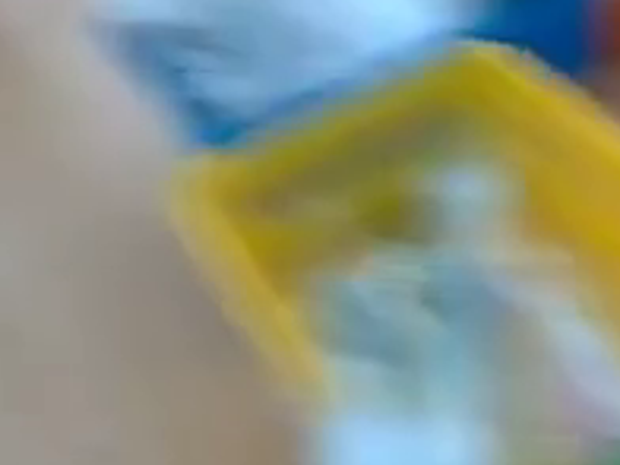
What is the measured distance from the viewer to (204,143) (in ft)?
1.13

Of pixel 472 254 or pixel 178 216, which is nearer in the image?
pixel 472 254

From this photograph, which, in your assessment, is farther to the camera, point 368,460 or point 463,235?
point 463,235

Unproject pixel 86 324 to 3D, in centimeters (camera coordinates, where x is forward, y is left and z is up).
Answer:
(35.7, 7.5, -3.2)

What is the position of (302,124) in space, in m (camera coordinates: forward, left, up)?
(0.314, 0.002, 0.031)

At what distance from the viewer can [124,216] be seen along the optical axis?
39.8 centimetres

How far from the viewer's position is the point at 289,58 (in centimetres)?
35.1

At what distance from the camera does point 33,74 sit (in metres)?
0.50

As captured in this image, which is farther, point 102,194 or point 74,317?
point 102,194

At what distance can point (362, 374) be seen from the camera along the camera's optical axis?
234mm

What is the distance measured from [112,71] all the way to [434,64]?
20.5 centimetres

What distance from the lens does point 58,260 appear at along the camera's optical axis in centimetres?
38.7

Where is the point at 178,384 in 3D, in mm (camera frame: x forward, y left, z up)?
(325, 41, -48)

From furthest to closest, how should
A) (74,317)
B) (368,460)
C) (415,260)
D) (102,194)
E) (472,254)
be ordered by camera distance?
(102,194)
(74,317)
(415,260)
(472,254)
(368,460)

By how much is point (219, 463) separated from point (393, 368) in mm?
83

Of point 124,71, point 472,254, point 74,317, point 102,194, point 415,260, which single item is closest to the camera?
point 472,254

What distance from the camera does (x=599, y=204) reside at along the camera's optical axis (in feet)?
0.96

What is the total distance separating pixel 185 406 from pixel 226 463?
28 millimetres

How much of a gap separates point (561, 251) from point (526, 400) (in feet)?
0.39

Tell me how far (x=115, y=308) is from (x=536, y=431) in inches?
7.69

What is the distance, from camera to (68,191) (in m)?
0.42

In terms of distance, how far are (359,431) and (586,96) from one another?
237 mm

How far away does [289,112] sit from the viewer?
351mm
